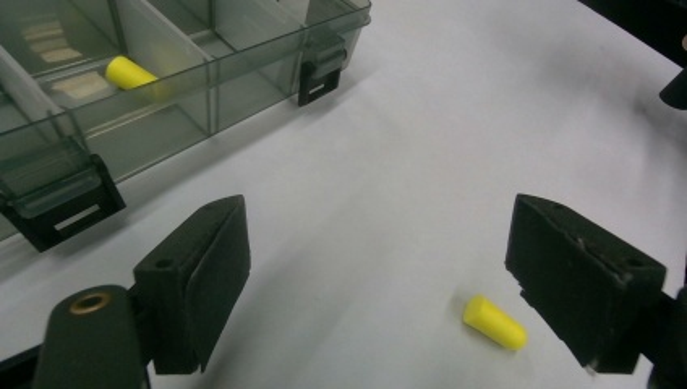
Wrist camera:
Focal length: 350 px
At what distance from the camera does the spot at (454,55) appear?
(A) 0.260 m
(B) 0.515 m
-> A
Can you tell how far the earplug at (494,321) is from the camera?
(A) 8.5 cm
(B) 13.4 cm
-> B
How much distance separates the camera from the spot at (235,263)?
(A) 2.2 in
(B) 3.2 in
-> B
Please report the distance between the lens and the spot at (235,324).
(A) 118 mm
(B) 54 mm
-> A
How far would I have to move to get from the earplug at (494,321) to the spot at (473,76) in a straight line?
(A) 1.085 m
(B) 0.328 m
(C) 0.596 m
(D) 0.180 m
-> D
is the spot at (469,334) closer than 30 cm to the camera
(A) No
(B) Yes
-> B
